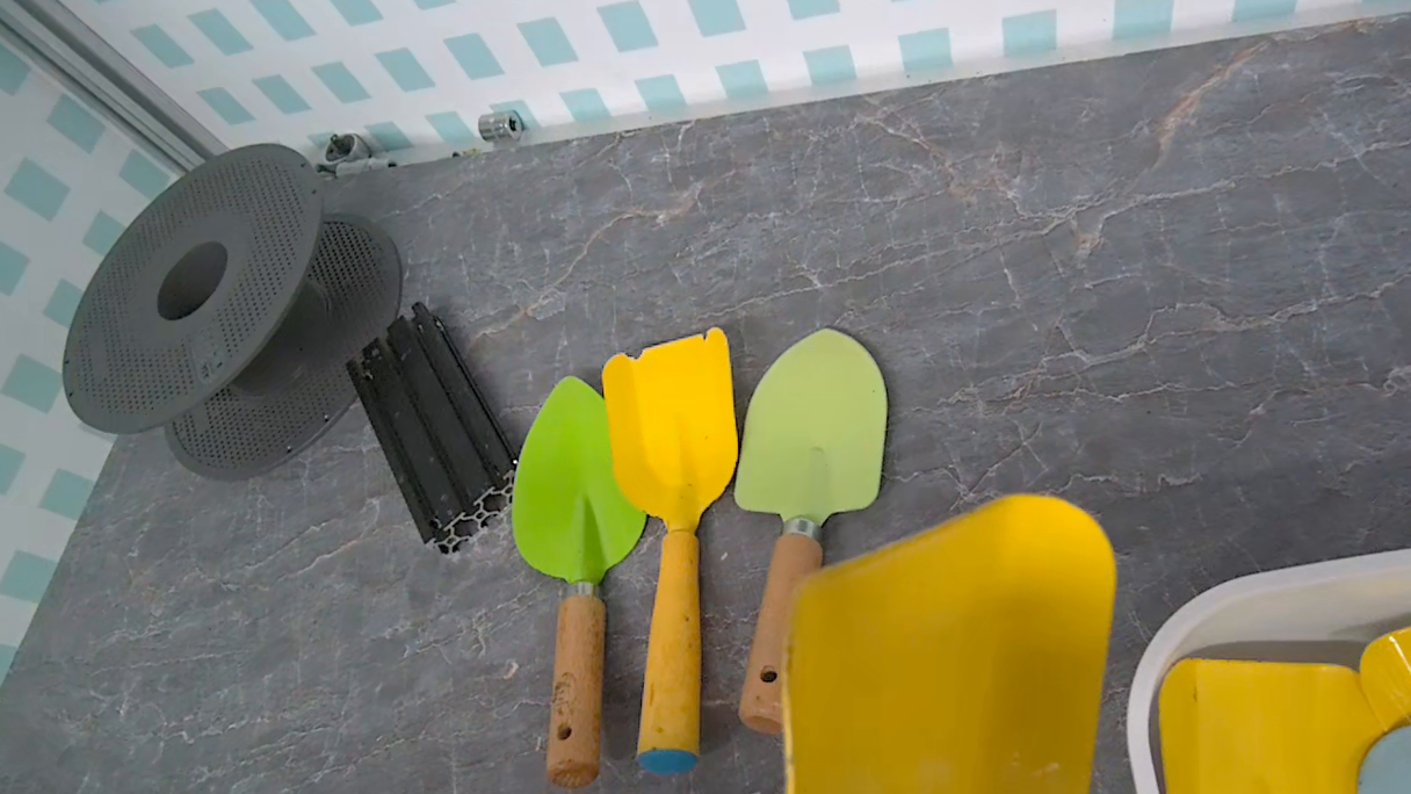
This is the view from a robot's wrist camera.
Q: Turn the picture a quarter turn counterclockwise: would the pale green shovel at [815, 426] be below or above the grey spool?
A: Above.
Q: With zero at the image's left edge, would a horizontal ruler reading at the pale green shovel at [815, 426] exceed one at the black bar?
A: Yes.
Q: Which word wrongly describes where the bright green shovel at [577, 488] is relative to the grey spool, right or left?
A: Left.
